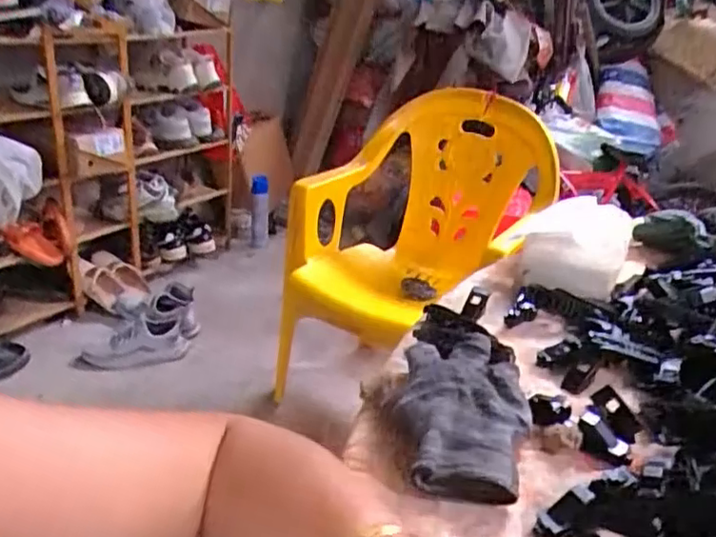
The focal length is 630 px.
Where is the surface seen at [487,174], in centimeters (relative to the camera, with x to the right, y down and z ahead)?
(34.2, -24.6, 162.3)

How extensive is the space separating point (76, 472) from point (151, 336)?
1527 mm

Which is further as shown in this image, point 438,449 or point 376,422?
point 376,422

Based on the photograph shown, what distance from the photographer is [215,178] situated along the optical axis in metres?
2.172

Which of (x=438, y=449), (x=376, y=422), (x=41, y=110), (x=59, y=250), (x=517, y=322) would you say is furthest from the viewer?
(x=59, y=250)

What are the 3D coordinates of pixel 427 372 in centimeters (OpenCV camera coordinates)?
(4.8, 7.2, 43.0)

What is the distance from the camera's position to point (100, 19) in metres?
1.429

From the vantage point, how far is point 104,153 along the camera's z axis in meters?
1.615

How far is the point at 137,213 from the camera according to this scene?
6.048 feet

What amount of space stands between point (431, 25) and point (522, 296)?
2002mm

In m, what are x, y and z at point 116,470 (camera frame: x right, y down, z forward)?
(-0.104, 0.088, 0.278)

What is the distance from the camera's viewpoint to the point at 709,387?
0.430 metres

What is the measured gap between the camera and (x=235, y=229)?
7.417 ft

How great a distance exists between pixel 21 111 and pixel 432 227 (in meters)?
1.052

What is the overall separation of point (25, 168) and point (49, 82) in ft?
0.667

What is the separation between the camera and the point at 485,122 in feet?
5.300

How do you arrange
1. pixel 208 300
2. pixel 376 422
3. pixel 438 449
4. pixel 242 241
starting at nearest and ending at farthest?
pixel 438 449, pixel 376 422, pixel 208 300, pixel 242 241

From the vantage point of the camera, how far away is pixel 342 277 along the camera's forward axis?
1491mm

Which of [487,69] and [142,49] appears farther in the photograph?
[487,69]

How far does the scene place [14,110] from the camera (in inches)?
60.89

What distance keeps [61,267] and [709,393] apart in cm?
166.6

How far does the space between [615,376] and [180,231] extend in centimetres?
183.5

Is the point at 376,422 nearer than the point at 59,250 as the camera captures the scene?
Yes
